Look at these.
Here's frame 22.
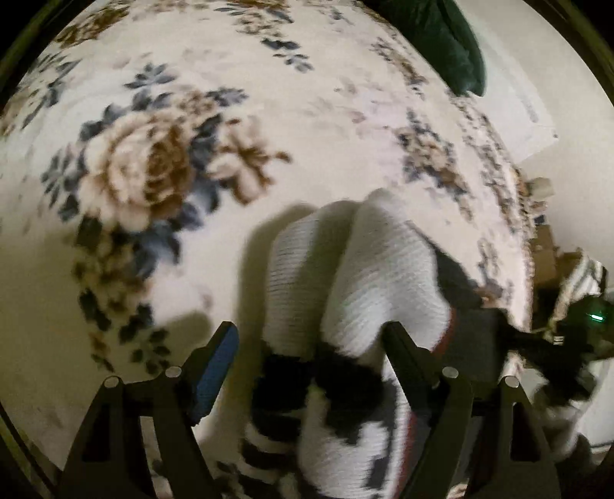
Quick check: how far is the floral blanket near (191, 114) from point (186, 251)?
13.0 centimetres
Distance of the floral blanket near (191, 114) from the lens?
16.8 centimetres
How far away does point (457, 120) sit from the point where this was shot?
48.4 centimetres
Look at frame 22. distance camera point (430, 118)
38.1 centimetres
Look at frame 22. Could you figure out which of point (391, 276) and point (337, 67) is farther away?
point (337, 67)
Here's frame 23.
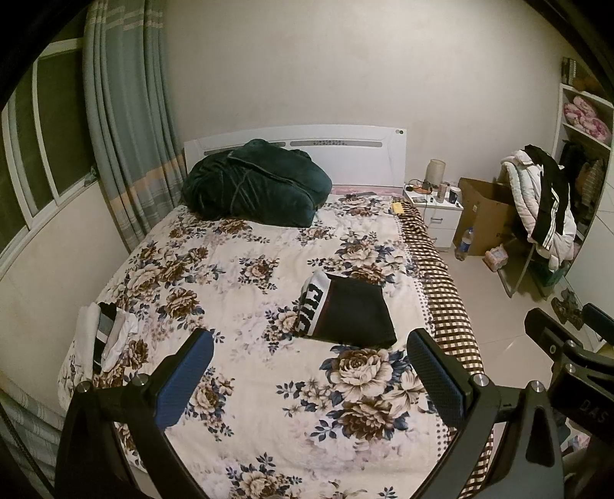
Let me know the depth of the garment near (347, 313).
73.9 centimetres
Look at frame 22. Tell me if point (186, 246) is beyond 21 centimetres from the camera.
no
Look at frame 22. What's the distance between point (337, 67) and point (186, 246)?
34.9 centimetres
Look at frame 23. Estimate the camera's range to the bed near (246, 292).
91.0 centimetres
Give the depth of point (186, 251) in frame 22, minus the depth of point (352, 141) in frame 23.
-140.0 centimetres
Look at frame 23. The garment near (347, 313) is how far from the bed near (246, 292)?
41.3 centimetres
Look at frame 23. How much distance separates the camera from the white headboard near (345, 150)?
158.5 centimetres
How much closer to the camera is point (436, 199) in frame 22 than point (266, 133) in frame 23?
125.6 centimetres
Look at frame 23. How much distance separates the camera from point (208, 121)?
152.5 centimetres
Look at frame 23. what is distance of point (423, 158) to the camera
160.0 centimetres
